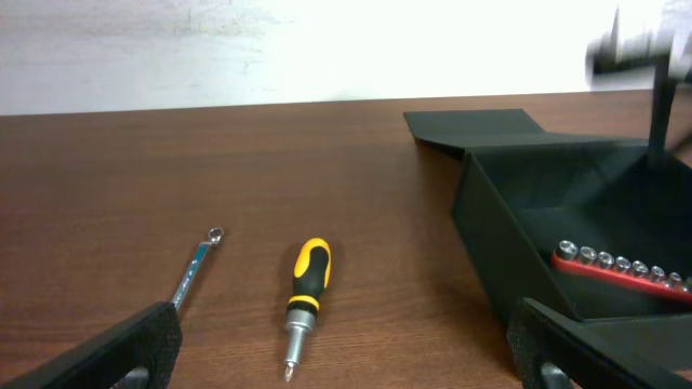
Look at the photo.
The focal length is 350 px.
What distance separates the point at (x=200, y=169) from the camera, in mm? Looks like 443 mm.
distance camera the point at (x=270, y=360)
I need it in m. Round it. 0.26 m.
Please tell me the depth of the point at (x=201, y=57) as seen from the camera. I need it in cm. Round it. I'd say 53 cm.
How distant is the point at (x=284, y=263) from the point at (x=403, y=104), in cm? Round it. Looks like 38 cm.
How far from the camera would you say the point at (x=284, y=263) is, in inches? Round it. Looks like 13 in.
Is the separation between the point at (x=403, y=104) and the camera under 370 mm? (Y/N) N
